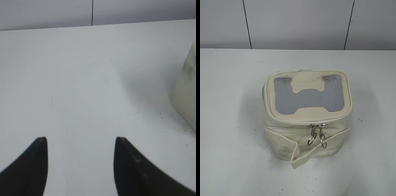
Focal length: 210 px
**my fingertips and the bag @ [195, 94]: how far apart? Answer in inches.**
13.2

